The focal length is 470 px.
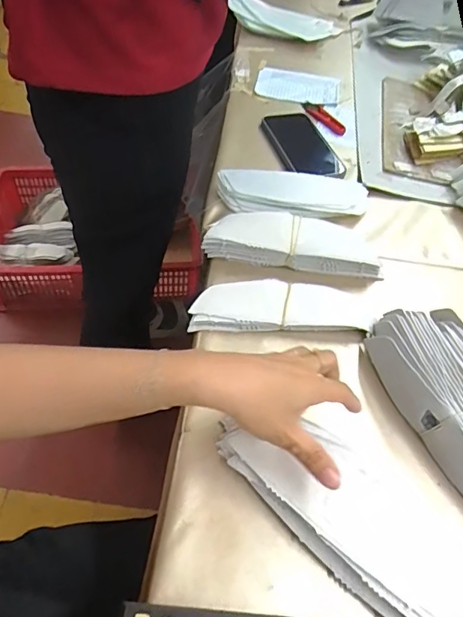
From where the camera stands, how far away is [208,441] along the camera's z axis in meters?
0.437

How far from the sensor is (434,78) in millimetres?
847

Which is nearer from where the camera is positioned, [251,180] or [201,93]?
[251,180]

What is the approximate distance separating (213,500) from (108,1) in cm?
47.2

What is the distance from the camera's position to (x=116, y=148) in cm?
55.5

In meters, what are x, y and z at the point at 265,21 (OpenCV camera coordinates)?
(0.068, -0.572, 0.929)

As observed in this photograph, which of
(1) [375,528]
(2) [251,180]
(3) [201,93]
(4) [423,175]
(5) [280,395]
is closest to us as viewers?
(5) [280,395]

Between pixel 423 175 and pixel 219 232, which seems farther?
pixel 423 175

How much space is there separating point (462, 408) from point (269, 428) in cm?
18.9

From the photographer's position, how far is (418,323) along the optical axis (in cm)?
48.3

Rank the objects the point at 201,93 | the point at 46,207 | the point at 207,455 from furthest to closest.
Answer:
1. the point at 46,207
2. the point at 201,93
3. the point at 207,455

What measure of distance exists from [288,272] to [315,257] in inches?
1.47

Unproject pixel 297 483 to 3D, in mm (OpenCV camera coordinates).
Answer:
(53, 139, 383)

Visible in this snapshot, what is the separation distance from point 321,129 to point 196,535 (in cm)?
60.8

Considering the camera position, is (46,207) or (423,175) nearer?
(423,175)

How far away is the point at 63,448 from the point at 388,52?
111.9 cm

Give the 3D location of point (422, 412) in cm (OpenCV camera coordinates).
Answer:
(17.4, 9.5, 43.9)

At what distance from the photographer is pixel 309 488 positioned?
1.250 feet

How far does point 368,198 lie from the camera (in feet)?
2.144

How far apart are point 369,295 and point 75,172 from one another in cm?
39.1

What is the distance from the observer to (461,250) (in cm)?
61.7

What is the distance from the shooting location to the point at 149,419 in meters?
1.136

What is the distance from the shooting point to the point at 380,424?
1.512 feet
